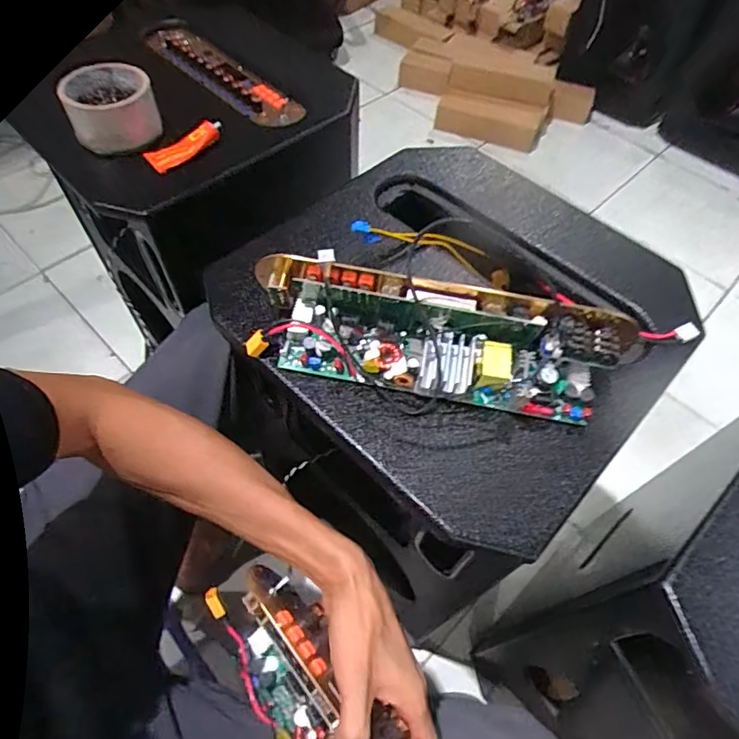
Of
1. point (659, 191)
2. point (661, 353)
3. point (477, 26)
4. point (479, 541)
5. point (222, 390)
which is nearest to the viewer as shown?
point (479, 541)

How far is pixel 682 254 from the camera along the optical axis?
1.321 m

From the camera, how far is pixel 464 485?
0.368 metres

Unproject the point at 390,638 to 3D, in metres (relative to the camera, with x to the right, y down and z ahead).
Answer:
(0.014, 0.183, 0.354)

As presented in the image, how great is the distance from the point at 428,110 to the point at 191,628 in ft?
4.642

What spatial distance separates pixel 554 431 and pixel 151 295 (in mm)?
602

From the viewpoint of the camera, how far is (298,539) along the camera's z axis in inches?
15.08

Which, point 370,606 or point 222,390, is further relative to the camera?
point 222,390

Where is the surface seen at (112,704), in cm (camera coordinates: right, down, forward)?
(-21.5, 27.9, 43.2)

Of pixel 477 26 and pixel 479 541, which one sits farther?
pixel 477 26

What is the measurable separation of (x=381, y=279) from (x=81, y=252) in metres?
1.038

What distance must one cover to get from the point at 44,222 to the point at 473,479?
118.3 cm

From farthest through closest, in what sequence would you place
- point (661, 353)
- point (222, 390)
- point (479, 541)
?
point (222, 390) > point (661, 353) > point (479, 541)

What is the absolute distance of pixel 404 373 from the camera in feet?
1.281

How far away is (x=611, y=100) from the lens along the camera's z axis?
1579 mm

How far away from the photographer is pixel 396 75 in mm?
1577

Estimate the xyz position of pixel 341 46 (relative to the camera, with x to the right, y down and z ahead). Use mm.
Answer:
(-88, -1009, 1620)

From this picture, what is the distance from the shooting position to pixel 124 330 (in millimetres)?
1202

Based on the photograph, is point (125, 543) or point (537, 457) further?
point (125, 543)

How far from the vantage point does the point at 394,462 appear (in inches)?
14.67

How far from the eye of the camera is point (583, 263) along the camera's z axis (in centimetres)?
50.0

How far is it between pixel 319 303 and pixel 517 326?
0.499 feet

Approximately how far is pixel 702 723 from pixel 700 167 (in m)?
1.565
